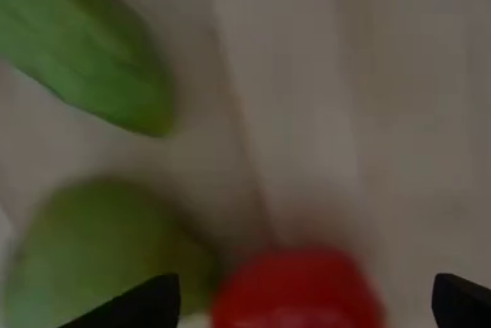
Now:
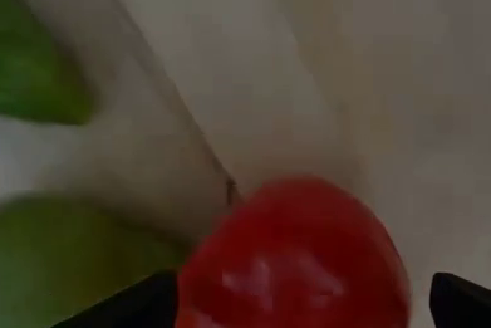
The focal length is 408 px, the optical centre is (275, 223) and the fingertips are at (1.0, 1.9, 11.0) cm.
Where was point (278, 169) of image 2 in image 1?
[313, 220]
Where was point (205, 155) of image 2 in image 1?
[254, 196]
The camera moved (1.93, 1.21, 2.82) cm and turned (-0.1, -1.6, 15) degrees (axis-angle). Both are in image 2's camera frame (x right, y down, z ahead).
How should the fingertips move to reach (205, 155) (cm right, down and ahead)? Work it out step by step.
Same point in image 1: (254, 196)
Lens distortion: small
Without the rotation = (254, 196) rotated by (0.1, 1.6, -15) degrees = (259, 200)
Parallax in x = 259 − 205 = 54 px
Pixels from centre = 259 − 275 = -16 px
Depth = (focal length × move right − pixels from centre × move ahead) ÷ parallax = (408 × 1.93 − (-16) × 2.82) ÷ 54 = (787.44 − (-45.12)) ÷ 54 = 832.56 ÷ 54 = 15.4 cm
Right of the camera = (x − centre x) × depth ÷ focal length = (205 − 275) × 15.4 ÷ 408 = -2.6 cm
Down from the camera = (y − centre y) × depth ÷ focal length = (155 − 223) × 15.4 ÷ 408 = -2.6 cm
From the fingertips = (right, down, depth) − fingertips = (-2.6, -2.6, 15.4) − (1.0, 1.9, 11.0) = (-3.6, -4.5, 4.4) cm
Between the fingers? no
